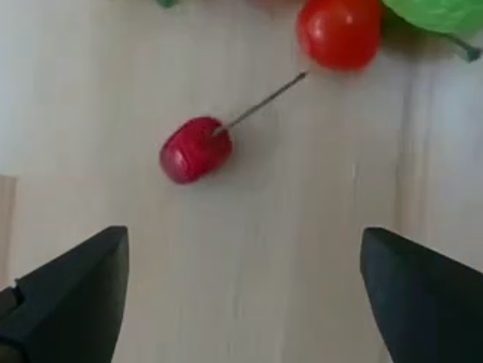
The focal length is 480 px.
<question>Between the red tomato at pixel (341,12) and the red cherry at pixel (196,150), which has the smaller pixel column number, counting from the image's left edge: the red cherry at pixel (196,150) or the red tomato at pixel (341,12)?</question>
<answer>the red cherry</answer>
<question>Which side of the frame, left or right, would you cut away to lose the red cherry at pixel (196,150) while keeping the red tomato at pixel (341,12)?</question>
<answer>left</answer>
